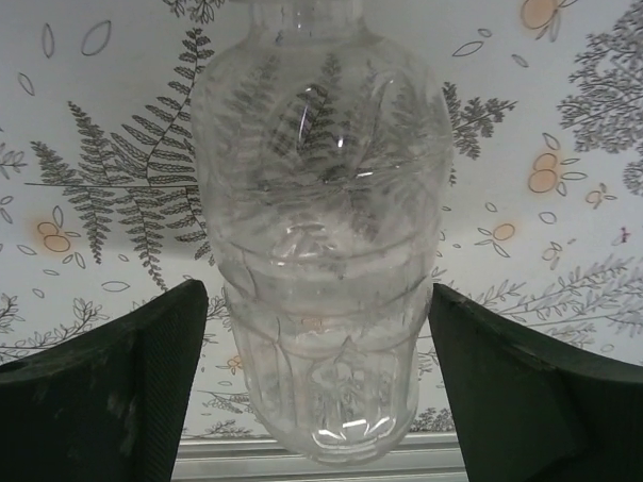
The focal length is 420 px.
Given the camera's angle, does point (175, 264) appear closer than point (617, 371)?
No

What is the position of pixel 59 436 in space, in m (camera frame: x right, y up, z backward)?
(-0.043, -0.032, -0.067)

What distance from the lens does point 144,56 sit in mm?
120

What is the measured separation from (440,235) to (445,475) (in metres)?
0.20

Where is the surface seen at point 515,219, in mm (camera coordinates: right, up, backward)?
(77, 8, -166)

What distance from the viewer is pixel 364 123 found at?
0.447ft

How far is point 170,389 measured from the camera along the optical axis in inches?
4.48

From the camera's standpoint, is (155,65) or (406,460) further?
(406,460)

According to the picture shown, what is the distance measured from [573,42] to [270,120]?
9.8 cm

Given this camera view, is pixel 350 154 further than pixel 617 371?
Yes

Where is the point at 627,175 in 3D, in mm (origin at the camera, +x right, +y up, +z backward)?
(117, 25, -160)

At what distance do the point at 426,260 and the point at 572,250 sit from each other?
2.58 inches

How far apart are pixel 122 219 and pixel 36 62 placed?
55 millimetres

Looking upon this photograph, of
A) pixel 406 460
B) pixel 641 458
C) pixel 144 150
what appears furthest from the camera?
pixel 406 460

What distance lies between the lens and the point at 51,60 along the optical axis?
0.388 ft

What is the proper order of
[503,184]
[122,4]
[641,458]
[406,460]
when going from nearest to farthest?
[641,458]
[122,4]
[503,184]
[406,460]

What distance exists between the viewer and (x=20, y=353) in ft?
0.59

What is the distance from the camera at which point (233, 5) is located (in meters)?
0.12

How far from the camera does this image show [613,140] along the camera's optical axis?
15.1cm

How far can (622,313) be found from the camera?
0.20m

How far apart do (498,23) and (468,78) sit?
0.02 metres

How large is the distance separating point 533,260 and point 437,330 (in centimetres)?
7.3

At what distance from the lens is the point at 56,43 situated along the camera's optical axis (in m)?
0.12
